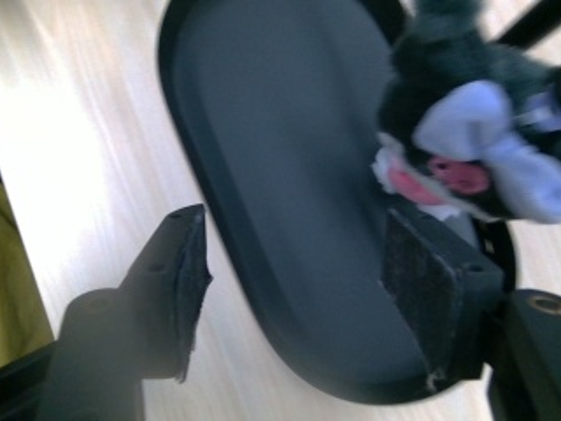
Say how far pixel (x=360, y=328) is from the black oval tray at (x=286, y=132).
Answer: 13.6 cm.
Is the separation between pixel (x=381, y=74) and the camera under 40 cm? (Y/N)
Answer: Y.
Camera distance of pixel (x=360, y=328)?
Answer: 24.8 cm.
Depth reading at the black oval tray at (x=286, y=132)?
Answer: 25.3 cm.
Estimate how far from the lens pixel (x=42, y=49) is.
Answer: 26.3 cm.
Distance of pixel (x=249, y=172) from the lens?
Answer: 25.3 cm.
